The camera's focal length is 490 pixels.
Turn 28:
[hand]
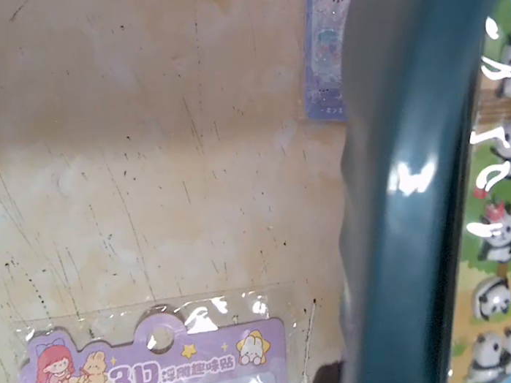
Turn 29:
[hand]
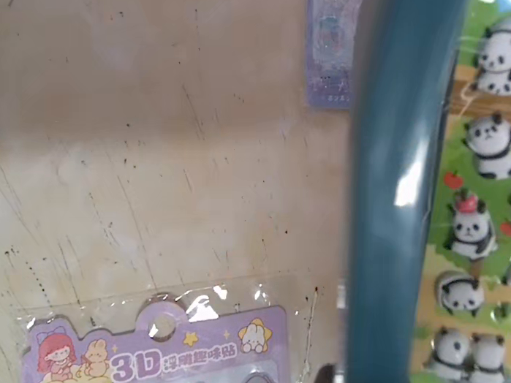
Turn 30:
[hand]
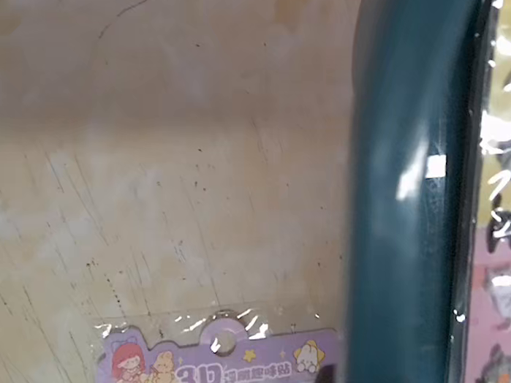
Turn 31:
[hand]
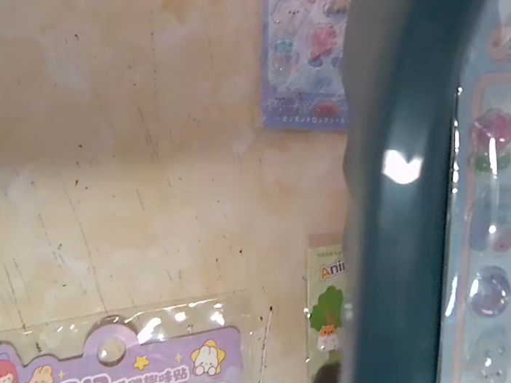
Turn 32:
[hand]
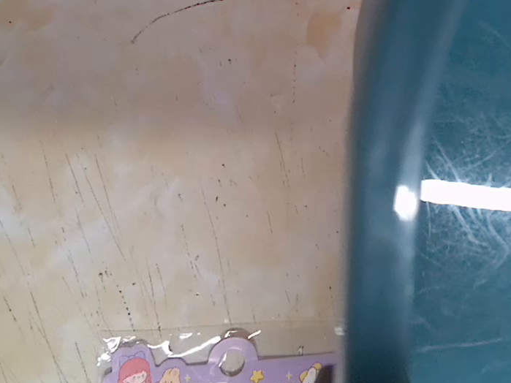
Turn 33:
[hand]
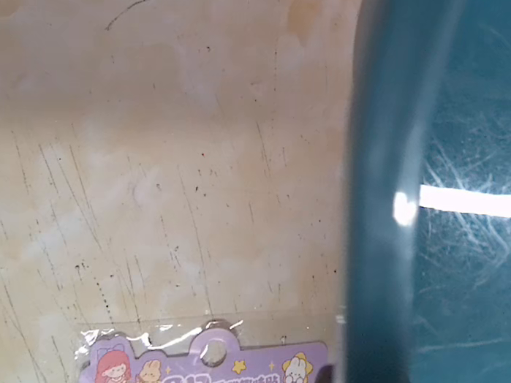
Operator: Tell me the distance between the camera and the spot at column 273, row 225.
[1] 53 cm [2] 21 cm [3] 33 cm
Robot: [2]
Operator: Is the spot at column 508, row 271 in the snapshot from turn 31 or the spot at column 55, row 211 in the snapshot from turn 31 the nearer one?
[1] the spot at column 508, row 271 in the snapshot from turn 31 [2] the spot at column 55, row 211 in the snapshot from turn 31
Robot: [1]
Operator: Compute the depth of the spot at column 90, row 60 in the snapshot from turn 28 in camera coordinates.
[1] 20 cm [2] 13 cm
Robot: [1]
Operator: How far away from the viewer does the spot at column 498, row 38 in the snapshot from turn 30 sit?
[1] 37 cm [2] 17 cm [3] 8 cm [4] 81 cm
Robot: [3]
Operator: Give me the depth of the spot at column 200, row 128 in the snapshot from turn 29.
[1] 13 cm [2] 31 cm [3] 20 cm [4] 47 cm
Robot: [3]
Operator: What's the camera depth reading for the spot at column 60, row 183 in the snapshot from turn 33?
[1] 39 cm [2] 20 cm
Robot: [2]
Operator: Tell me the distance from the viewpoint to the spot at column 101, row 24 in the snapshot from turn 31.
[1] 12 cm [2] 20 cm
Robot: [2]
